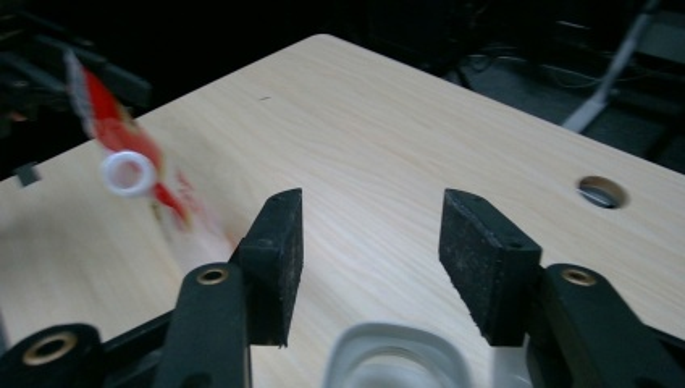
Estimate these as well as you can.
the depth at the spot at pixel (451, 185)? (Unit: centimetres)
40.0
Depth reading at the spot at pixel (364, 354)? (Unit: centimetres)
20.1
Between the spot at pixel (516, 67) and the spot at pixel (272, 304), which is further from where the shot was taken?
spot at pixel (516, 67)
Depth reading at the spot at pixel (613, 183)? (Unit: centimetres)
39.1
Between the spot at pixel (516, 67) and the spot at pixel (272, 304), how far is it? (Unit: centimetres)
196.7
